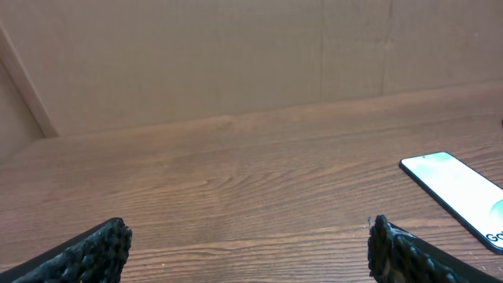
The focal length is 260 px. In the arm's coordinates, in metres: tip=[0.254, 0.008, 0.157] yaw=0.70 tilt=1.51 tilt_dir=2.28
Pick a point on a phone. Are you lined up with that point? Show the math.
Phone: at (465, 192)
Spot straight below the gripper: below the image
Error right in the image: about 0.243 m
Error up in the image: about 0.172 m
Image right, in the arm's axes = (cos(yaw), sin(yaw)) = (cos(0.70), sin(0.70)) = (0.765, 0.644)
Image up, in the arm's axes = (-sin(yaw), cos(yaw)) = (-0.644, 0.765)
Move = error right * image right + error up * image up = 0.243 * (0.765, 0.644) + 0.172 * (-0.644, 0.765) = (0.075, 0.288) m
Goal = tip + move = (0.254, 0.008) + (0.075, 0.288) = (0.329, 0.296) m
Distance to move = sqrt(0.075^2 + 0.288^2) = 0.298 m
Lined up (within 0.02 m)? 0.298 >= 0.02, so no
